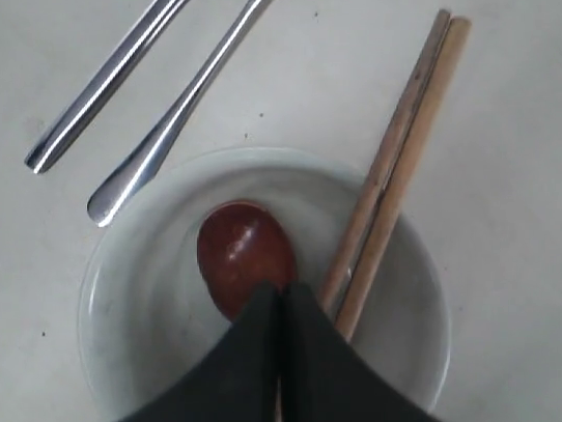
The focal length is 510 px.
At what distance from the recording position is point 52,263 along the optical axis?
234mm

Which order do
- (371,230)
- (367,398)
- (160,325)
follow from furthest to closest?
1. (160,325)
2. (371,230)
3. (367,398)

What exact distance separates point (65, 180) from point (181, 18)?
3.58 inches

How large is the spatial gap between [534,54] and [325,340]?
0.194 m

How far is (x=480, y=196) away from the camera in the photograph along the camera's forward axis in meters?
0.230

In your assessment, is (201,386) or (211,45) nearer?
(201,386)

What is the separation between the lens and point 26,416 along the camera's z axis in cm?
23.8

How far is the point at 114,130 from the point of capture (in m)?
0.230

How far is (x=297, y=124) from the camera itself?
0.753ft

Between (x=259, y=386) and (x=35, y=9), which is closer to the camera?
(x=259, y=386)

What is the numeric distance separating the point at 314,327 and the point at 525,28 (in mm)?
195

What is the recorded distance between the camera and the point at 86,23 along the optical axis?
228 millimetres

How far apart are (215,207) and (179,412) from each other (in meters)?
0.153

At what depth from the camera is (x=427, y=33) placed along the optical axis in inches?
8.93

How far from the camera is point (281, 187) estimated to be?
209 mm

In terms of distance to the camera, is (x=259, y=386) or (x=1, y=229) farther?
(x=1, y=229)

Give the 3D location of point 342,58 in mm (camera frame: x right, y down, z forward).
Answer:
(28, -68, 228)

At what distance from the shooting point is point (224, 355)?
0.084 meters

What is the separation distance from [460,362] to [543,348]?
3.6 cm

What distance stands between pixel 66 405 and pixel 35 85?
0.483 ft

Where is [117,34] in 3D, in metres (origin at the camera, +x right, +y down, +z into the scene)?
(-0.074, -0.080, 0.228)

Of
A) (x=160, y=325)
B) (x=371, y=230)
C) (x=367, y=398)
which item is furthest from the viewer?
(x=160, y=325)

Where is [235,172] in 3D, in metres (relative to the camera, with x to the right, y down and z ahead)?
(-0.017, -0.015, 0.192)
